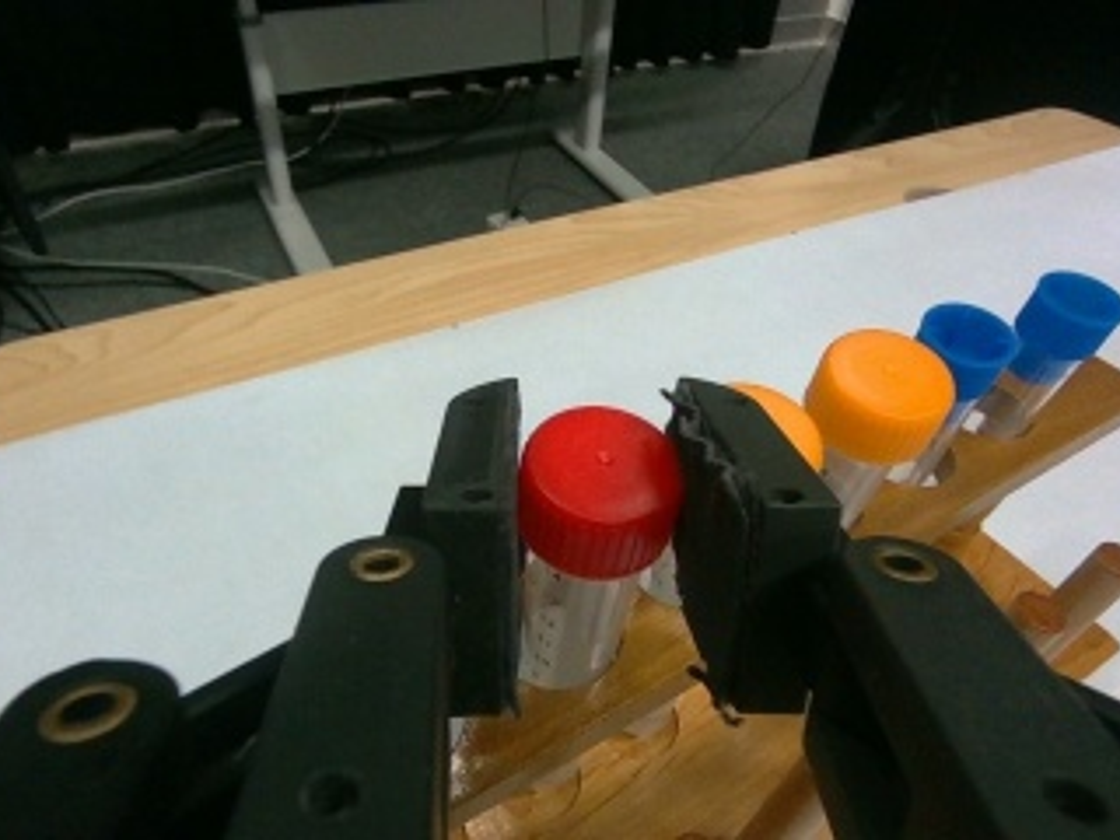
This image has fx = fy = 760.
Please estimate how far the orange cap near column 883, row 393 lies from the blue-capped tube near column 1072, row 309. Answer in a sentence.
The distance is about 6.1 centimetres.
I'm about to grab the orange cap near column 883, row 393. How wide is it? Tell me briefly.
Probably around 1.9 centimetres.
